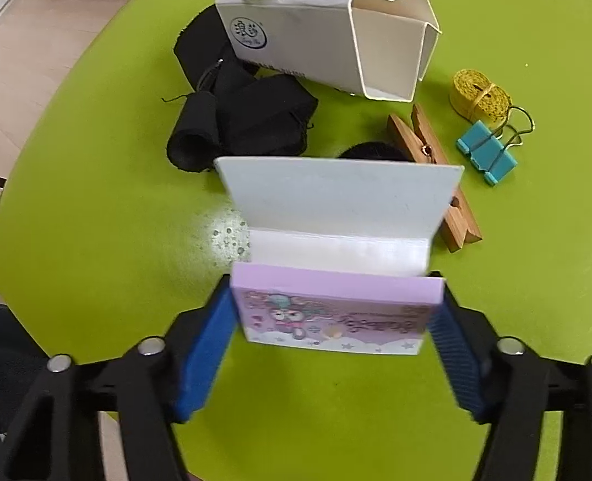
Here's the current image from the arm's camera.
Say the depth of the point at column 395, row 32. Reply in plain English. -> 9.4 centimeters.
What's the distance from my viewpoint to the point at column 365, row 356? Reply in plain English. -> The point at column 365, row 356 sits about 12.0 centimeters away.
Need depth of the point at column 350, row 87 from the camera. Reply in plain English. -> Roughly 9.2 centimeters.
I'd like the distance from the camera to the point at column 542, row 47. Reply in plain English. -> It's 13.1 centimeters away.
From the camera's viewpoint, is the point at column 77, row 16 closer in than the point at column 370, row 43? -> No.
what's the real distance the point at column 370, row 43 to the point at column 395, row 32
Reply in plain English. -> I get 1.0 centimeters.
